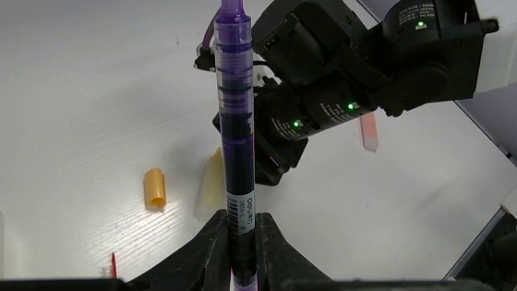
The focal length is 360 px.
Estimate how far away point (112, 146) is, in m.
0.428
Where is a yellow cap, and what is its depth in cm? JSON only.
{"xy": [156, 199], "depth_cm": 40.0}
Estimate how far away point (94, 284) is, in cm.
3.6
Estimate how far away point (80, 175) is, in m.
0.399
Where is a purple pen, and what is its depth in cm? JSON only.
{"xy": [234, 62], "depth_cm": 9.3}
